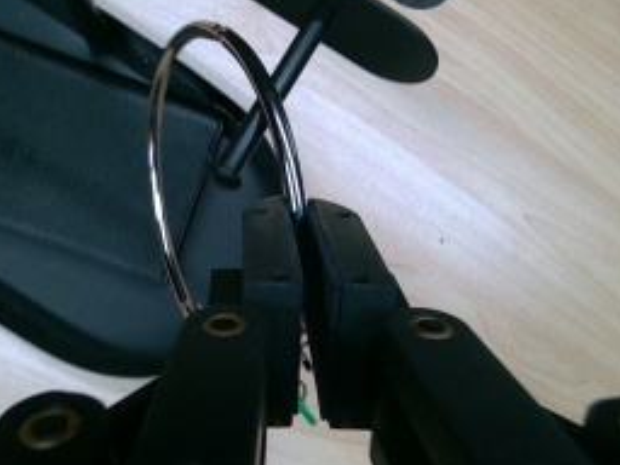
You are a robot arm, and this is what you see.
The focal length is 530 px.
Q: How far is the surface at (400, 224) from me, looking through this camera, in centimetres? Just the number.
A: 30.4
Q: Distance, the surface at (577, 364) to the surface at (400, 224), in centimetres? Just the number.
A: 13.2
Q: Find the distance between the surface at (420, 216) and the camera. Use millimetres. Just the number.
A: 307
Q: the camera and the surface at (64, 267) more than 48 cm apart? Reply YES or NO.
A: NO.
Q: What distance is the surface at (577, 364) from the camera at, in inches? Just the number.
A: 12.7
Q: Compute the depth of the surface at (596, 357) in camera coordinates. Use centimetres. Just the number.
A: 32.5
